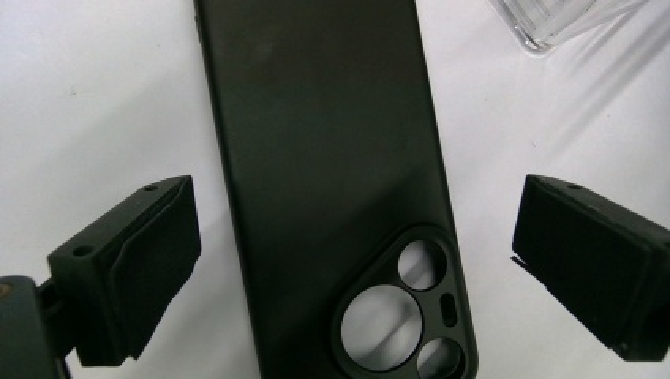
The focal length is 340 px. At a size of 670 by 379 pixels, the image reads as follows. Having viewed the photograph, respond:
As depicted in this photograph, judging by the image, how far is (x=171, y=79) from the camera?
0.12 metres

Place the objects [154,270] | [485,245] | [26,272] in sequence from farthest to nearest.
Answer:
[485,245] → [26,272] → [154,270]

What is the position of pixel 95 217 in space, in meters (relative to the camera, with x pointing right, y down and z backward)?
(-0.078, 0.009, -0.111)

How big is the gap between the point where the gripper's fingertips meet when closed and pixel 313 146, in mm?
25

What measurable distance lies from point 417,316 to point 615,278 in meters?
0.08

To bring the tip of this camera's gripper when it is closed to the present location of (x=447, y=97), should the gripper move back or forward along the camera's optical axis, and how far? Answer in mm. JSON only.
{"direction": "forward", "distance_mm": 27}

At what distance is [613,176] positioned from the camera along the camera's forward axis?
155 millimetres

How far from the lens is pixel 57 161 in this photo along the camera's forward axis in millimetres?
109

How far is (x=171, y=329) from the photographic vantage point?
11.5 cm

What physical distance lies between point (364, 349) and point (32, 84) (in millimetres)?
144

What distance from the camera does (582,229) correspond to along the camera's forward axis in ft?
0.22

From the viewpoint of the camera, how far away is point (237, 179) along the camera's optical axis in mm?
112

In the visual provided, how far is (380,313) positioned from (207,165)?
8.4 cm

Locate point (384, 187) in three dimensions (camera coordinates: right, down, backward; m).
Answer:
(0.018, -0.001, -0.122)

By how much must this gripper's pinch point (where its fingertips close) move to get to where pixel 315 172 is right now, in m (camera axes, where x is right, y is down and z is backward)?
(-0.017, -0.008, -0.005)

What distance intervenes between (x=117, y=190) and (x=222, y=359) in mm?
67

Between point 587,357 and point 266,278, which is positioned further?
point 587,357

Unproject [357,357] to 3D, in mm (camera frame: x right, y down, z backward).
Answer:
(9, 63, -129)

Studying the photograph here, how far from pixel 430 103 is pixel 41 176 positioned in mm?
133

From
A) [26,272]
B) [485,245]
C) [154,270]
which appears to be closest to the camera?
[154,270]

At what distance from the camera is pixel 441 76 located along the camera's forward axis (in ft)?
0.45

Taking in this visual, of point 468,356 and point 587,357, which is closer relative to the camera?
point 468,356

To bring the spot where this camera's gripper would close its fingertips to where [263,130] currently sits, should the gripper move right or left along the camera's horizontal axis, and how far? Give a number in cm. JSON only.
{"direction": "left", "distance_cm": 3.4}

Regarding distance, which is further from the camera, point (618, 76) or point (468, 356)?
point (618, 76)

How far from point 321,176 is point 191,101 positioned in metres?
0.05

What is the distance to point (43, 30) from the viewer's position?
0.11m

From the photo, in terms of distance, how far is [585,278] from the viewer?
0.215 feet
